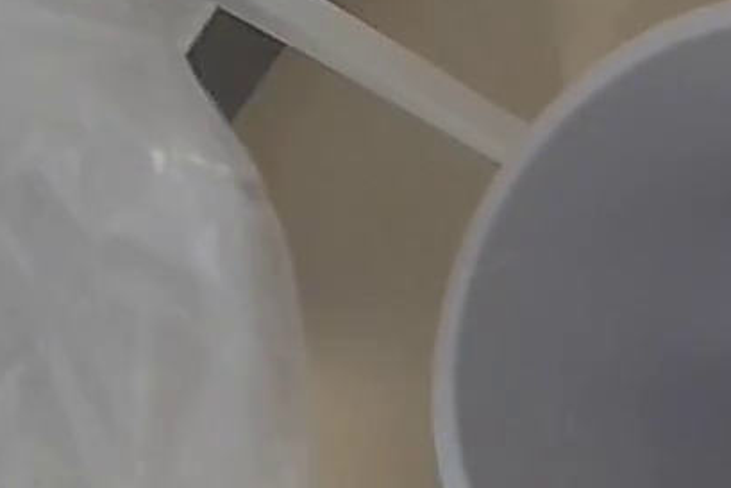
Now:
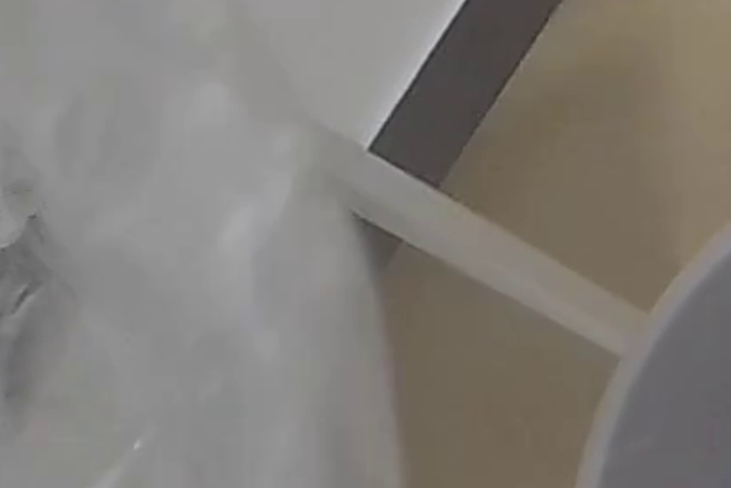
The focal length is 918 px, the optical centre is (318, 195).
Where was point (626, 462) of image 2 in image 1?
[492, 275]
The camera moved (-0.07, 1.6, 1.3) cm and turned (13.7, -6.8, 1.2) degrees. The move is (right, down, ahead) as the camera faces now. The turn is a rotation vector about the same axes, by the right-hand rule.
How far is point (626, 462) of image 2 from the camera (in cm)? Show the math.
Match in image 1: (492, 275)
Lens distortion: too large to triangulate
Depth by eye ≈ 31.9 cm
